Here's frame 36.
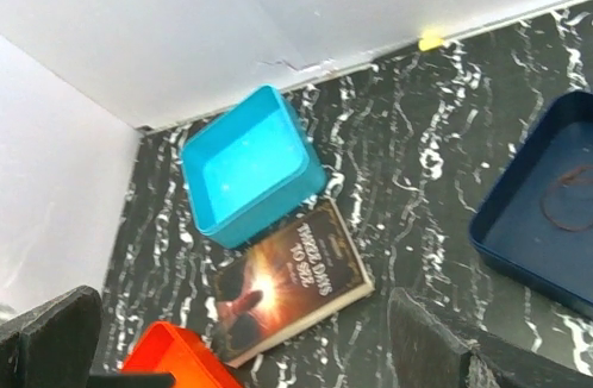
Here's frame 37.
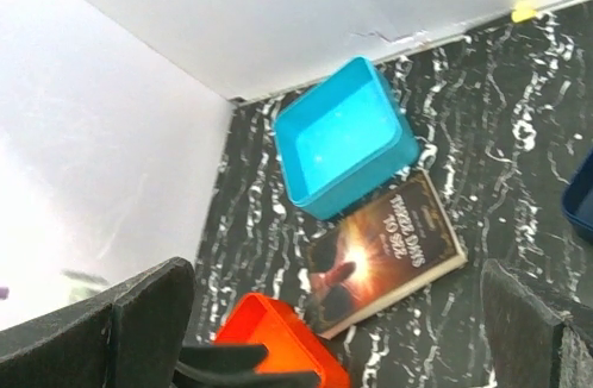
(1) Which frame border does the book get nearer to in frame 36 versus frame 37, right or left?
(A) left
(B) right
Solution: (A) left
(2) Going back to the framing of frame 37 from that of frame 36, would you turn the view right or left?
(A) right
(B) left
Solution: (B) left
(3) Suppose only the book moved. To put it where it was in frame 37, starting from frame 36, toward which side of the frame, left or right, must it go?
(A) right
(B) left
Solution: (A) right
